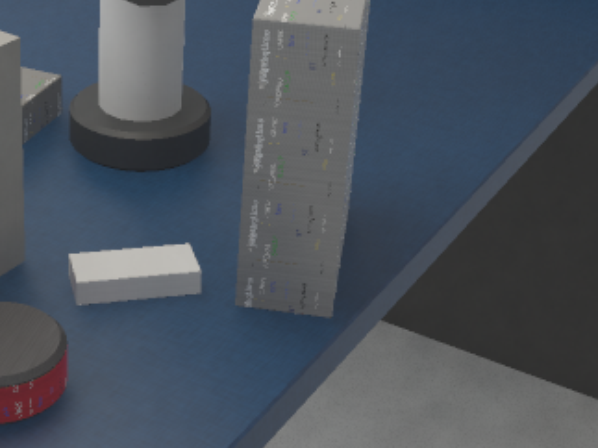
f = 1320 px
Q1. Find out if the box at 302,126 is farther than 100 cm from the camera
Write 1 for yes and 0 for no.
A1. 0

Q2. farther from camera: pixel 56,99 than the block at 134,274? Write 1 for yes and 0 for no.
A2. 1

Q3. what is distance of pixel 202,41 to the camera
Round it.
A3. 129 cm.

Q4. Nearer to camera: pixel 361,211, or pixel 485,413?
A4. Pixel 361,211.

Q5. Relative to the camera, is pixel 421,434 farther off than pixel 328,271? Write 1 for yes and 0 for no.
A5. 1

